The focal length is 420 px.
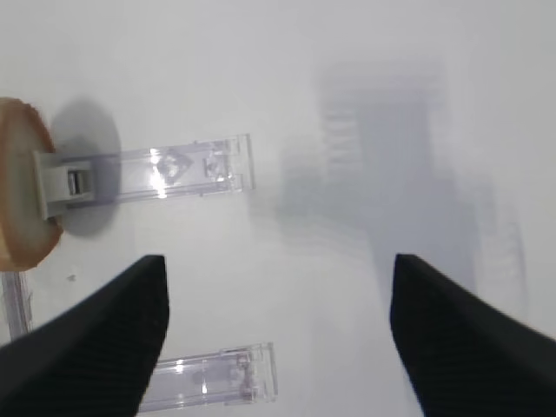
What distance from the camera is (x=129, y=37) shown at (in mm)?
280

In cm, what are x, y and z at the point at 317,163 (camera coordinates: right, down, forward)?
(2.5, -2.2, 29.0)

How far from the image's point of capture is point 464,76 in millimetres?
284

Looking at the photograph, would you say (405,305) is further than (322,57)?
No

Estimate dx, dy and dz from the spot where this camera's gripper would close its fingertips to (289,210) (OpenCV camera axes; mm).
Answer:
(7, -15, 170)

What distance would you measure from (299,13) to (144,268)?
22.6 cm

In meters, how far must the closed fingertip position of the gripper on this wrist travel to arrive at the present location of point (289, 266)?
0.176

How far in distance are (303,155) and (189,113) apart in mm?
82

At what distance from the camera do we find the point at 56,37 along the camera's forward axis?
0.916ft

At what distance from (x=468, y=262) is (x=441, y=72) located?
13.2cm

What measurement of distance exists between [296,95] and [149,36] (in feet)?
0.340

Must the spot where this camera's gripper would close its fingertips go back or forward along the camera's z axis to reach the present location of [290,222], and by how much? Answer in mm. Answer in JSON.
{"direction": "forward", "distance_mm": 171}

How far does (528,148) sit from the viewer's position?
0.289 m

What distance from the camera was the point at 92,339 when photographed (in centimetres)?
7.7

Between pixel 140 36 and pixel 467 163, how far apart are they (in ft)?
0.770

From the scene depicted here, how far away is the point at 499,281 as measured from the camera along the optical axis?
29.9 cm

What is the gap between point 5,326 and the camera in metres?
0.299

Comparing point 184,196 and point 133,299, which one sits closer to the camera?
point 133,299

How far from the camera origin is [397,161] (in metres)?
0.290

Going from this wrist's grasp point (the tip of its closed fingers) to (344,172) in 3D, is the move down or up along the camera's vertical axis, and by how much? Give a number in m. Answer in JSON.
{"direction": "up", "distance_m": 0.041}

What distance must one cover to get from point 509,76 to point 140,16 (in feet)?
0.808

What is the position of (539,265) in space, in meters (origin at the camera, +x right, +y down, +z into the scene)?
(0.180, 0.049, 0.297)

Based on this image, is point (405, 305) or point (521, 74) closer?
point (405, 305)

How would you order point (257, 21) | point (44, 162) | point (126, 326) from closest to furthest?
point (126, 326), point (44, 162), point (257, 21)

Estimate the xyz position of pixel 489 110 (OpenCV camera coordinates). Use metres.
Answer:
(0.140, -0.057, 0.286)

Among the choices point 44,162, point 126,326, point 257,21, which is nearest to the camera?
point 126,326

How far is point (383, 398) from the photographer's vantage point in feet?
1.004
